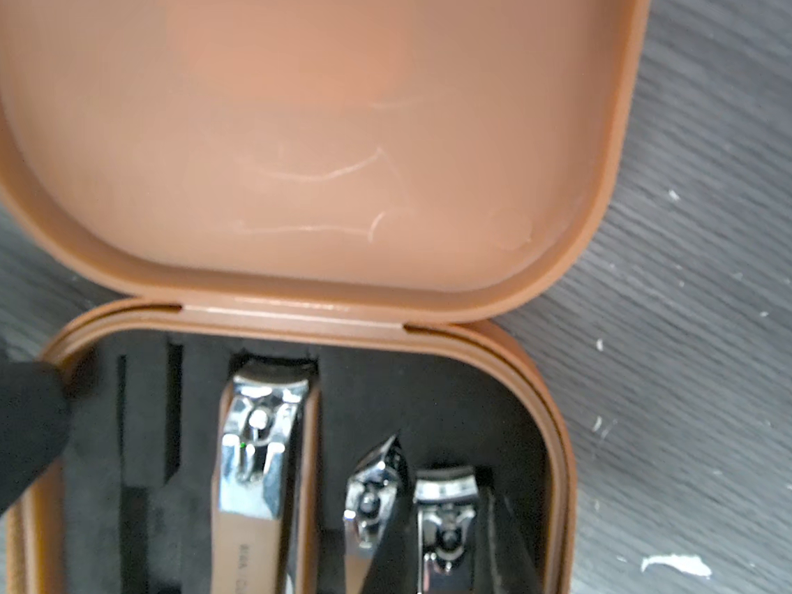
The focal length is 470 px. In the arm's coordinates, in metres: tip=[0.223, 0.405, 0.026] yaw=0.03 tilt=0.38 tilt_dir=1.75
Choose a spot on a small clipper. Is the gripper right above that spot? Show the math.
Small clipper: at (446, 543)
Spot straight below the gripper: (465, 516)
Error right in the picture ≈ -0.002 m
Error up in the picture ≈ 0.001 m
Picture right, in the arm's axes = (cos(yaw), sin(yaw)) = (cos(0.03), sin(0.03)) = (1.000, 0.030)
Picture up, in the arm's axes = (-sin(yaw), cos(yaw)) = (-0.030, 1.000)
Move = error right × picture right + error up × picture up = -0.002 × (1.000, 0.030) + 0.001 × (-0.030, 1.000) = (-0.002, 0.001) m
New position = tip + move = (0.223, 0.405) + (-0.002, 0.001) = (0.221, 0.406) m
Length of the move = √((-0.002)² + 0.001²) = 0.002 m
Lined up (within 0.02 m)? 0.002 < 0.02, so yes
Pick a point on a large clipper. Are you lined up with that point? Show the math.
Large clipper: at (258, 480)
Spot straight below the gripper: (465, 516)
Error right in the picture ≈ -0.037 m
Error up in the picture ≈ 0.011 m
Picture right, in the arm's axes = (cos(yaw), sin(yaw)) = (cos(0.03), sin(0.03)) = (1.000, 0.030)
Picture up, in the arm's axes = (-sin(yaw), cos(yaw)) = (-0.030, 1.000)
Move = error right × picture right + error up × picture up = -0.037 × (1.000, 0.030) + 0.011 × (-0.030, 1.000) = (-0.037, 0.010) m
New position = tip + move = (0.223, 0.405) + (-0.037, 0.010) = (0.186, 0.415) m
Length of the move = √((-0.037)² + 0.010²) = 0.038 m
Lined up (within 0.02 m)? 0.038 ≥ 0.02, so no
